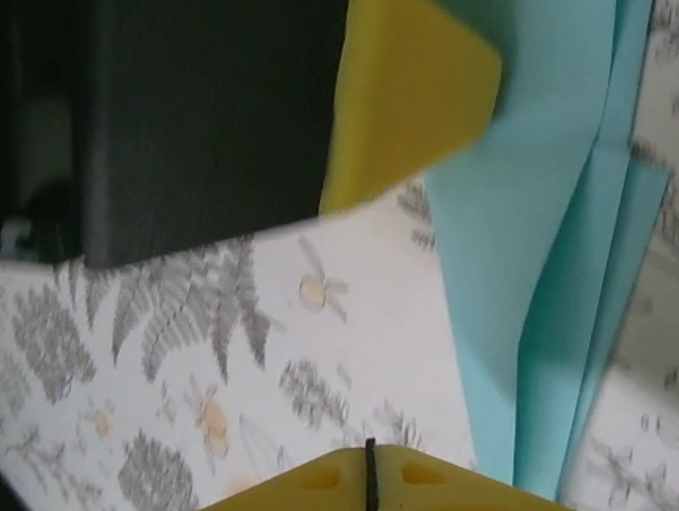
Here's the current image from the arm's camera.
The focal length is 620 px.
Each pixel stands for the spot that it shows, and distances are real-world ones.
How far is the spot at 273,223 located from the spot at 437,443?
Approx. 0.075 m
Find the depth of the paper at 549,145.
Approx. 0.105 m
Let me know the depth of the spot at 437,443.
Approx. 0.137 m
